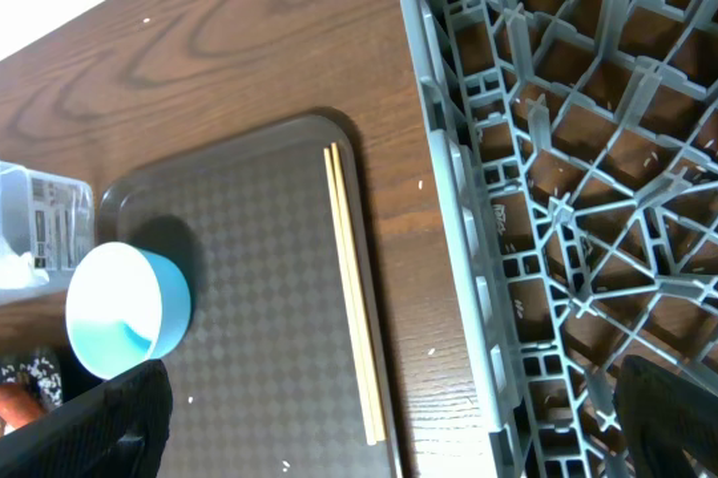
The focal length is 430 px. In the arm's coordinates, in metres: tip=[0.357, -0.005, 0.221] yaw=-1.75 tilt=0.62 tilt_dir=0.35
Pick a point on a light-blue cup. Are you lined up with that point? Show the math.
Light-blue cup: pixel (129, 294)
Going straight down, the gripper lands at: (489, 329)
Gap right in the image ~ -0.364 m
Gap up in the image ~ 0.010 m
Image right, in the arm's axes = (cos(yaw), sin(yaw)) = (cos(-1.75), sin(-1.75)) = (-0.178, -0.984)
Image up, in the arm's axes = (-sin(yaw), cos(yaw)) = (0.984, -0.178)
Move = gap right * image right + gap up * image up = -0.364 * (-0.178, -0.984) + 0.010 * (0.984, -0.178) = (0.075, 0.356) m
New position = tip + move = (0.357, -0.005) + (0.075, 0.356) = (0.432, 0.351) m
Distance to move = sqrt(0.075**2 + 0.356**2) = 0.364 m
Lined up (within 0.02 m)? 0.364 >= 0.02, so no
